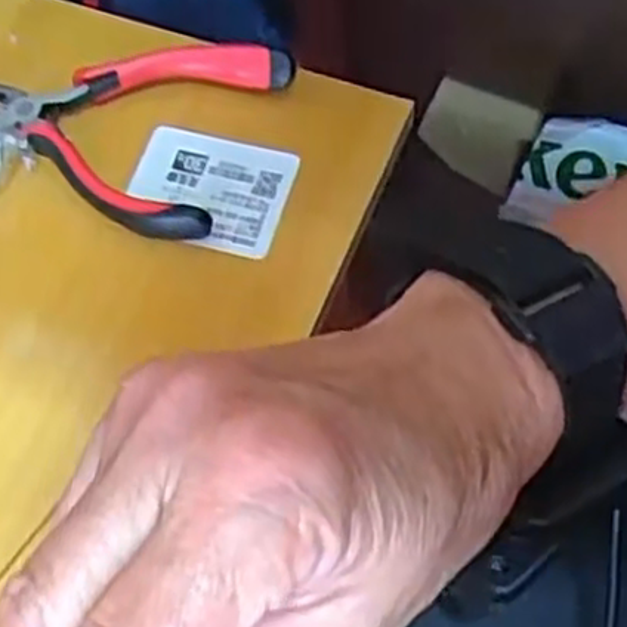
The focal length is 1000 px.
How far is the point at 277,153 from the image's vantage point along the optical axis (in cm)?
38.7

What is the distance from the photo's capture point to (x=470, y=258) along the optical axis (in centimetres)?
22.6

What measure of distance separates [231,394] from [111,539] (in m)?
0.032

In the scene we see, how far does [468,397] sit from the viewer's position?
0.673 feet

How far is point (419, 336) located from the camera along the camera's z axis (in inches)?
8.59

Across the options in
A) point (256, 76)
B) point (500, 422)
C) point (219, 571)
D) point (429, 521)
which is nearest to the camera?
point (219, 571)

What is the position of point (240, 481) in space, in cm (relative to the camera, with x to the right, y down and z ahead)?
(-1.2, 2.7, 16.0)

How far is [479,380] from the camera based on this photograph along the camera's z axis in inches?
8.26

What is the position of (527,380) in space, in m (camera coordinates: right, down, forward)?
(0.045, 0.014, 0.214)

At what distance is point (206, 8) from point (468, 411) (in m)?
0.497

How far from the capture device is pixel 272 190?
0.381 meters

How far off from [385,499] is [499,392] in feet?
0.150

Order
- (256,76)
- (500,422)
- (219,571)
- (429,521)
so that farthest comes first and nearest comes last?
(256,76) → (500,422) → (429,521) → (219,571)

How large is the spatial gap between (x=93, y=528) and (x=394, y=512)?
0.053 metres

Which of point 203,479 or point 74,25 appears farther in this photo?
point 74,25

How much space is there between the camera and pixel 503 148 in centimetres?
72.2

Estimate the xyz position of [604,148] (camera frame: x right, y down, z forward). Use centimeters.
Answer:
(18.7, -10.6, 65.7)

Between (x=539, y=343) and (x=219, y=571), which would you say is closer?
(x=219, y=571)

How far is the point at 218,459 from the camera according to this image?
0.163m

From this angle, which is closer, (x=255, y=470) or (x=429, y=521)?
(x=255, y=470)

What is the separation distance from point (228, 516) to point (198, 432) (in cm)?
1.6

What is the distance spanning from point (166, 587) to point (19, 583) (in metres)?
0.031

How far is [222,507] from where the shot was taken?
0.160 metres
